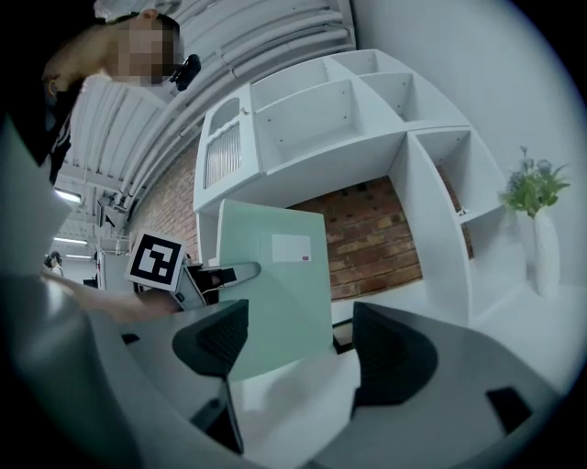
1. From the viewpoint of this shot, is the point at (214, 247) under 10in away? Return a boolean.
False
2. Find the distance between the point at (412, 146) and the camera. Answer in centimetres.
26.1cm
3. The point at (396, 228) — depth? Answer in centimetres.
50.1cm
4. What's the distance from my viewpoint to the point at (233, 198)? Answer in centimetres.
42.2cm
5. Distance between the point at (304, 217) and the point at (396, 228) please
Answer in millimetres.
445mm
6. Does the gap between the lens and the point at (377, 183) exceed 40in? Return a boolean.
False
